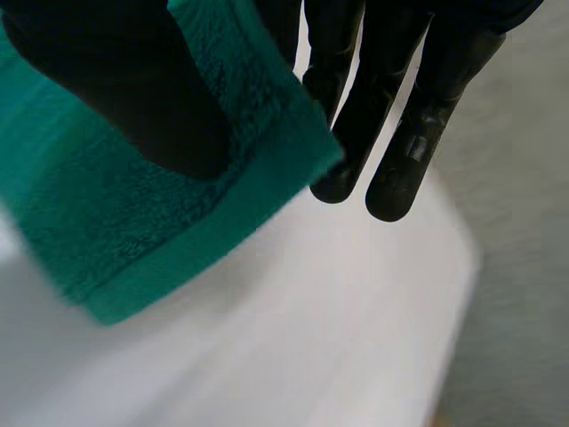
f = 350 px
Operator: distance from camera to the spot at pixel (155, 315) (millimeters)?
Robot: 251 millimeters
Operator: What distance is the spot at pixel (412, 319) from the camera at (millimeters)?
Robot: 444 millimeters
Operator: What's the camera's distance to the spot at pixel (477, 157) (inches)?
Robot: 23 inches
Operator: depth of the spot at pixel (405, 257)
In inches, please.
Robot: 19 inches
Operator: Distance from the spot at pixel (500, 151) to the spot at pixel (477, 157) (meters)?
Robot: 0.03 meters
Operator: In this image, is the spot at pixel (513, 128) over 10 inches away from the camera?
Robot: Yep
